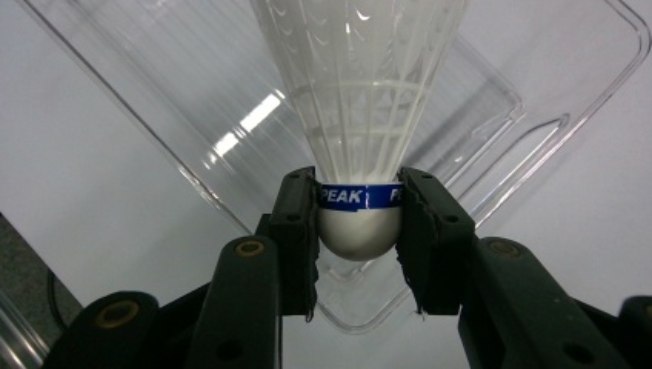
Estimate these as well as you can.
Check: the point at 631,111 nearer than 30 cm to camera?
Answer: Yes
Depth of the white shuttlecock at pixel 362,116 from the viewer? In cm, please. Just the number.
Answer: 7.0
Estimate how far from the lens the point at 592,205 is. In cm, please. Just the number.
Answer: 19.1
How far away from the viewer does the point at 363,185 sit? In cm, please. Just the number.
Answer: 7.5
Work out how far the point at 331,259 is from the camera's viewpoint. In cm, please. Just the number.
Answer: 18.9
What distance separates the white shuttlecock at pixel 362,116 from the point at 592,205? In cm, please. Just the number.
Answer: 19.1
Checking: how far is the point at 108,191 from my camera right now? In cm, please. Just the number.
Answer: 19.4
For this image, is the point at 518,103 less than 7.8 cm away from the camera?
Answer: No
